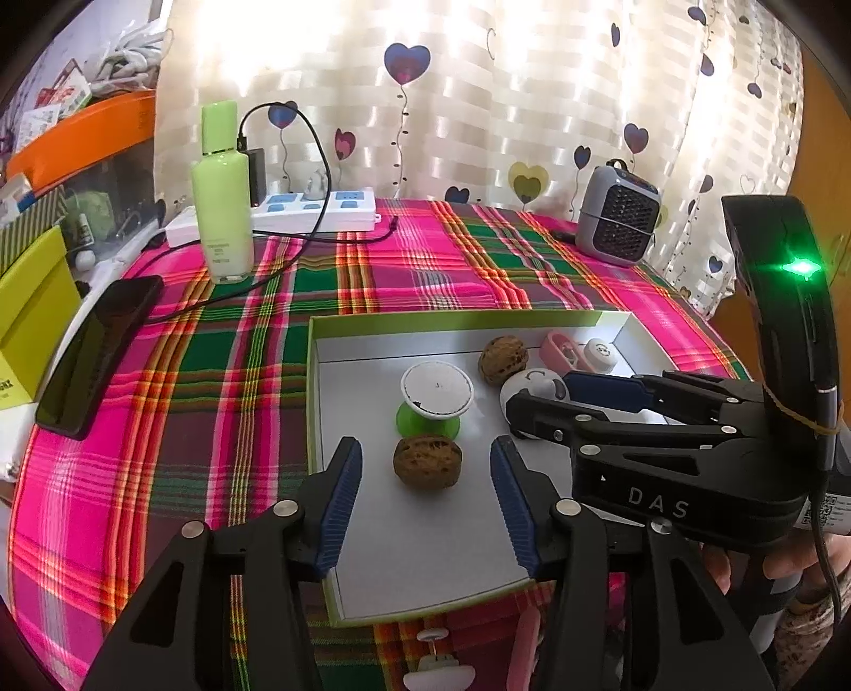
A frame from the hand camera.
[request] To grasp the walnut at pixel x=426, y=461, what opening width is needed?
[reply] Approx. 2.9 centimeters.
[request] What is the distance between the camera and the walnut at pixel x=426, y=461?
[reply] Approx. 13.2 centimeters.
